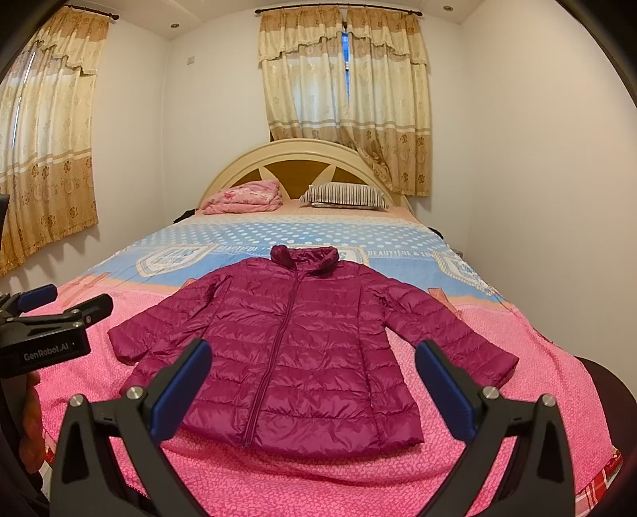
With point (230, 244) as zero, what's the depth of point (147, 163)?
=> 0.84m.
Can you tell how far point (280, 196) is from the camera?
=> 2.00m.
Please determine whether point (153, 305) is closer to the camera than point (297, 220).
=> Yes.
How far away does point (385, 100) sit from the point where this was shot?
=> 1.57m.
Could you estimate how far point (421, 140) is from the camera?
=> 1.67m.
How far apart, point to point, are point (280, 196) and point (297, 220)?
=> 0.74m.
